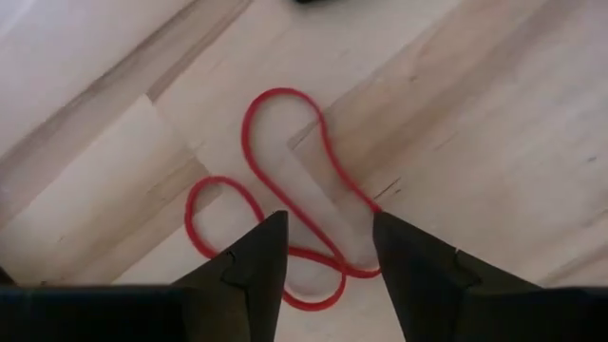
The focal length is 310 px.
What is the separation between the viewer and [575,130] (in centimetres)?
9.1

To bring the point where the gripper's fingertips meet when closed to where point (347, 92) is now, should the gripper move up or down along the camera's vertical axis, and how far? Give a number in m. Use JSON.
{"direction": "up", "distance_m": 0.045}

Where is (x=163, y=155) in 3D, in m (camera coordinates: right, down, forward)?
(-0.051, -0.007, 0.109)

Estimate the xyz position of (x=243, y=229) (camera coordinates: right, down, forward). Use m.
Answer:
(-0.022, 0.020, 0.110)

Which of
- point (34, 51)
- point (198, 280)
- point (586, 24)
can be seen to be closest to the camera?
point (198, 280)

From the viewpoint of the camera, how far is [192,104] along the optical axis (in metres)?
0.10

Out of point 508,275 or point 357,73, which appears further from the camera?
point 357,73

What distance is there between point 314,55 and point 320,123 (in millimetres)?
21

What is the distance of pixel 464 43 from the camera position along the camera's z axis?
9.1 centimetres

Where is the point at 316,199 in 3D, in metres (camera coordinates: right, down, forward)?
(0.003, 0.009, 0.105)

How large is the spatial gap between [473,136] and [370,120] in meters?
0.03

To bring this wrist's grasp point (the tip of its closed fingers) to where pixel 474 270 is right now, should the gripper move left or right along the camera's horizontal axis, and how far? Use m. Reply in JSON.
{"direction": "right", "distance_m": 0.025}

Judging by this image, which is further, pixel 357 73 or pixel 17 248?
pixel 17 248

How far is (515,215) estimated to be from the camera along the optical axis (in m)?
0.10

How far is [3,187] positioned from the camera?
12.0 cm

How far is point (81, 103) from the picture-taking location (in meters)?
0.11

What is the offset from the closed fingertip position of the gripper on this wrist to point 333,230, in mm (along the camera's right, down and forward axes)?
(-1, 0, -3)

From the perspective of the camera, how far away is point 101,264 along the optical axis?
0.396 feet

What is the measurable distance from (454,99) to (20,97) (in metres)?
0.15

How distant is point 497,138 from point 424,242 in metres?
0.04

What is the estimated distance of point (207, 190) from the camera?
4.30 inches

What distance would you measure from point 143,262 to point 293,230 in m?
0.06

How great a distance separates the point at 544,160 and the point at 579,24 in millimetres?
39

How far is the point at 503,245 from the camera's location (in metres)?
0.10

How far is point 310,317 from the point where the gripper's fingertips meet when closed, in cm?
3.5

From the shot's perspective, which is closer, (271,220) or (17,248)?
(271,220)

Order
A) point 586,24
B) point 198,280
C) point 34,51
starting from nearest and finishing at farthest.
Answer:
point 198,280, point 586,24, point 34,51
